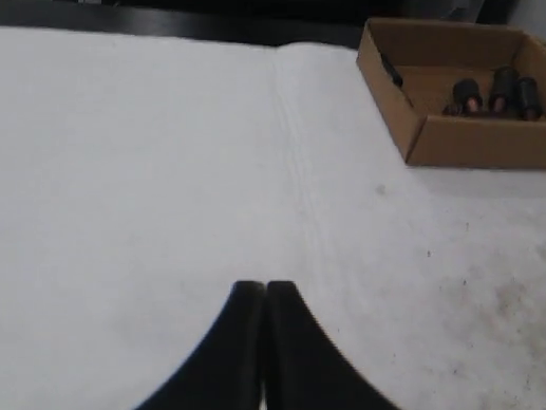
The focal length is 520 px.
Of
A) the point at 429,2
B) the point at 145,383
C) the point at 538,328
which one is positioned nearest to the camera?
the point at 145,383

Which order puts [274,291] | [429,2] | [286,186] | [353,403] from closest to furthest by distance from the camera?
[353,403], [274,291], [286,186], [429,2]

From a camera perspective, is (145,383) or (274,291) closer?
(274,291)

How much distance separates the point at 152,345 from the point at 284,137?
19.0cm

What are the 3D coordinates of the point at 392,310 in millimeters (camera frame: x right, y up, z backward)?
(63, -56, -285)

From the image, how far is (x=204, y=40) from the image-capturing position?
48.0 cm

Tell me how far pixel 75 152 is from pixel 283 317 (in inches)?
10.98

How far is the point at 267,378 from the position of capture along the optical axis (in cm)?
10.6

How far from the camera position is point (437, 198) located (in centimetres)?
35.8

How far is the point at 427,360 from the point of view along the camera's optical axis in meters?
0.265

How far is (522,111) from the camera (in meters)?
0.434

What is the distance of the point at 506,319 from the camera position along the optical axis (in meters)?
0.292

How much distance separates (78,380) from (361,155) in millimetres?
240

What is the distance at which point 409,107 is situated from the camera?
36.9 cm

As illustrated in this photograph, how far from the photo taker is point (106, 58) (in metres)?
0.430

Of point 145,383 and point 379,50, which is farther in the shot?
point 379,50

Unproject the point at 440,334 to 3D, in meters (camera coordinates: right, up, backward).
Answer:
(0.086, -0.066, -0.278)

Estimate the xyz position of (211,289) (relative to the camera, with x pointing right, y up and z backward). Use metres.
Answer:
(-0.032, -0.044, -0.276)

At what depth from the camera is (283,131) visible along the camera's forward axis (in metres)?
0.389

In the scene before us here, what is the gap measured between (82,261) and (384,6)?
2.021m

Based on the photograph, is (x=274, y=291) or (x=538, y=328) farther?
(x=538, y=328)

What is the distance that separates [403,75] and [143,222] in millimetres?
288

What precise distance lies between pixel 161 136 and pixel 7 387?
0.190m
